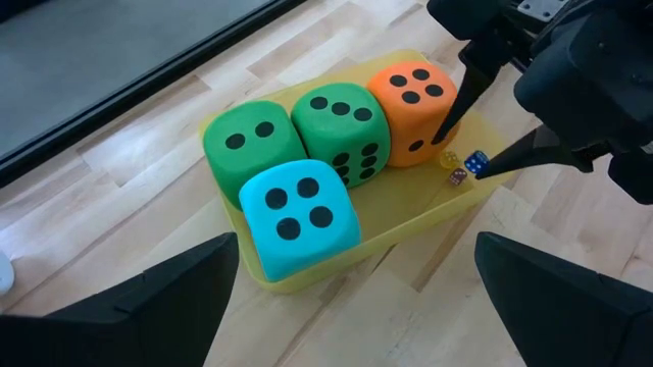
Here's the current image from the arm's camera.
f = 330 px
**From the camera's view, which way should the orange die at pixel (413,98) not be slid if it is meant to get closer to the teal die at pixel (298,215) sideways: right or left?**
right

**If the teal die at pixel (298,215) slid steadily rightward across the picture while the orange die at pixel (413,98) stayed put, would their side-to-side gap shrink at first?**
yes

